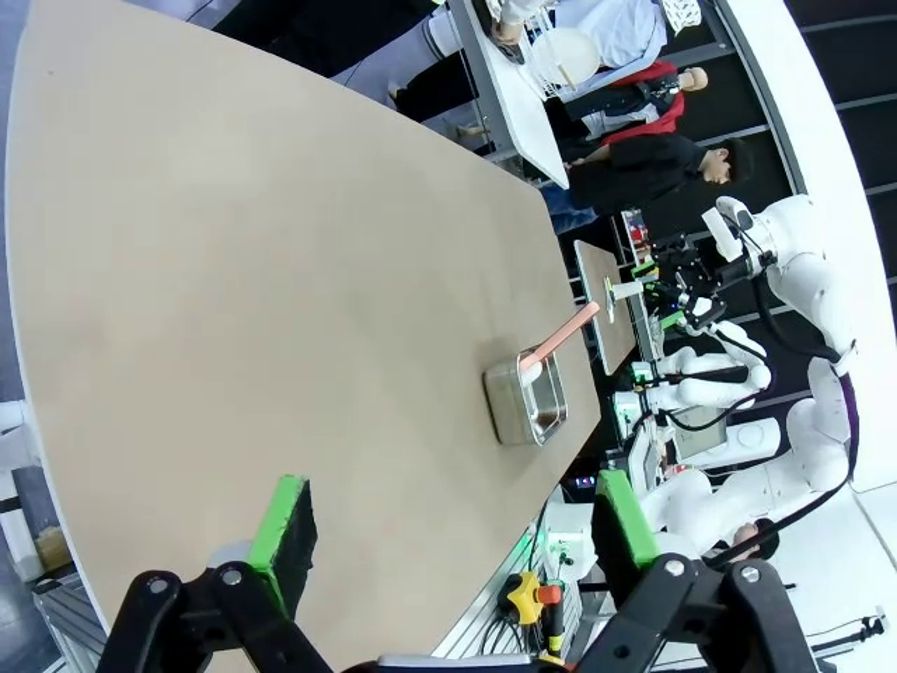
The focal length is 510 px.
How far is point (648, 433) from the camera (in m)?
2.493
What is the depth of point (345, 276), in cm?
45.8
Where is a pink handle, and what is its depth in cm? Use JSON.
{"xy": [590, 309], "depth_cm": 67.6}
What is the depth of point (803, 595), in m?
2.789
